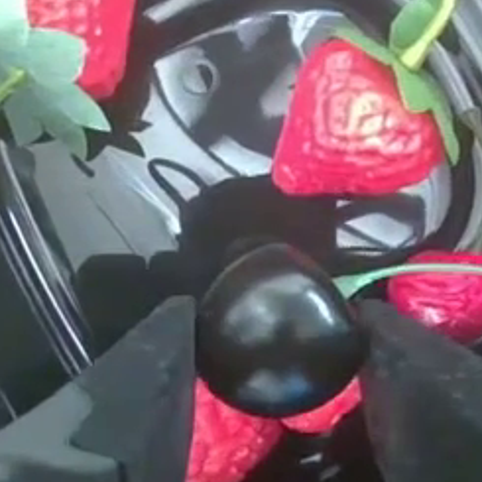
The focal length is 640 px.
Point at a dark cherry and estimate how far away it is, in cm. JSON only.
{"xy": [278, 329], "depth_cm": 9.4}
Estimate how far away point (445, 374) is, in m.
0.077
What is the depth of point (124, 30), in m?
0.128
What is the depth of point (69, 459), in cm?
5.7
